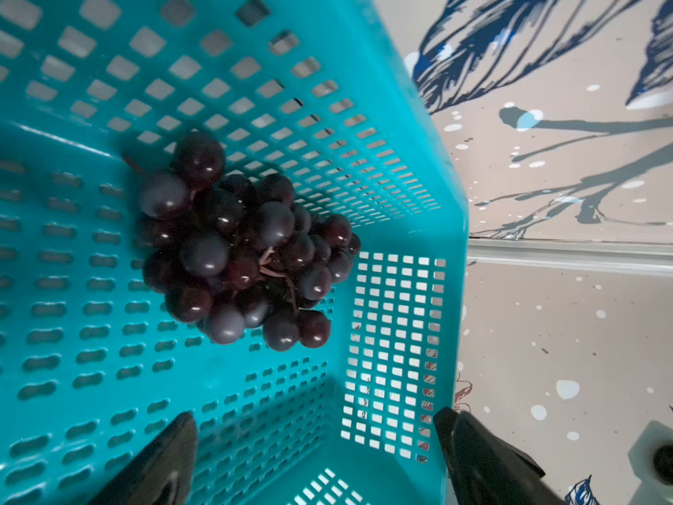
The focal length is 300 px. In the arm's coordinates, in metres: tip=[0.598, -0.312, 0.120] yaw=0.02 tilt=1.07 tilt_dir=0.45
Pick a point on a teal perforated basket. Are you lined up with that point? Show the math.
Teal perforated basket: pixel (53, 366)
Spot straight below the gripper: (158, 360)
Error right in the picture ≈ -0.038 m
Error up in the picture ≈ 0.012 m (measured in the arm's xy plane; from this camera angle, the point appears below the landing spot)
Picture right, in the arm's axes = (cos(yaw), sin(yaw)) = (cos(0.02), sin(0.02)) = (1.000, 0.020)
Picture up, in the arm's axes = (-sin(yaw), cos(yaw)) = (-0.020, 1.000)
Move = error right · picture right + error up · picture up = -0.038 · (1.000, 0.020) + 0.012 · (-0.020, 1.000) = (-0.038, 0.011) m
New position = tip + move = (0.598, -0.312) + (-0.038, 0.011) = (0.560, -0.301) m
Distance to move = √((-0.038)² + 0.011²) = 0.040 m
Lined up (within 0.02 m)? 0.040 ≥ 0.02, so no
